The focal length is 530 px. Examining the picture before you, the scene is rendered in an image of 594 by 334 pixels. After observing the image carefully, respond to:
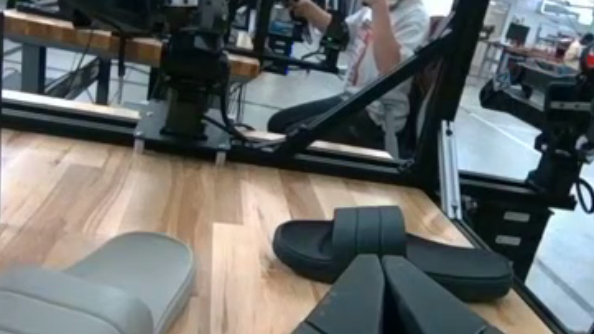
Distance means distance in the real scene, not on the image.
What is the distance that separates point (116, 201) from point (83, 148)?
16.0 centimetres

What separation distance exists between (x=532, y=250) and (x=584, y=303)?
2.11m

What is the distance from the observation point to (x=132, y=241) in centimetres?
43.8

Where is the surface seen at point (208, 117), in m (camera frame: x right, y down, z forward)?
(-0.123, -0.069, 0.768)

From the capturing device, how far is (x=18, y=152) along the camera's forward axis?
656mm

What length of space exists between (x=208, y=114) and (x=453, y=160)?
0.36 meters

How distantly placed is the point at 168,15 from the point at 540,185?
66.1 centimetres

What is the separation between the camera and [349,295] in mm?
83

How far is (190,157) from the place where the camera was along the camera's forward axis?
756 millimetres

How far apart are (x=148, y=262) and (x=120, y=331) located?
120 millimetres

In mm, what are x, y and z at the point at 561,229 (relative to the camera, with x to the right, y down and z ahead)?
(1873, 441, 3603)

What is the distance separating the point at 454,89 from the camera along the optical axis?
0.78 meters

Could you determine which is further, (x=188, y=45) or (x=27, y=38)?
(x=27, y=38)

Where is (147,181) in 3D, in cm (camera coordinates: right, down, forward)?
(-17.5, 1.8, 64.4)

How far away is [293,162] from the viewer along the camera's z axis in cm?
79.2

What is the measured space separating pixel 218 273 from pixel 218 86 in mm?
345

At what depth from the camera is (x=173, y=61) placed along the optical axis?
2.332ft

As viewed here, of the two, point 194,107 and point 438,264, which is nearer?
point 438,264

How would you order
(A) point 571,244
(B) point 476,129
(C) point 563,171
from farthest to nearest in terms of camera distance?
(B) point 476,129 → (A) point 571,244 → (C) point 563,171

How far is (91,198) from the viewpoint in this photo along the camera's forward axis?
577 mm

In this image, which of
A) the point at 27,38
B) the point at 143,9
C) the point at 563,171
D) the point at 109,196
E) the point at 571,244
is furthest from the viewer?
the point at 571,244

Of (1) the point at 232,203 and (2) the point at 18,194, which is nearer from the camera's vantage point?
(2) the point at 18,194

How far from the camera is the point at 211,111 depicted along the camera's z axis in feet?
2.59
